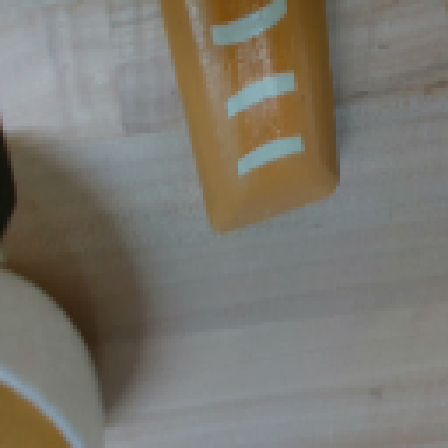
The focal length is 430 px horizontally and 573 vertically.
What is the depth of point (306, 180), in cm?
13.6
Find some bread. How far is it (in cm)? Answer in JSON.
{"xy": [260, 106], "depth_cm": 12.5}
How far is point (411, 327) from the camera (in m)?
0.188
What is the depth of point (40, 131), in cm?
15.1
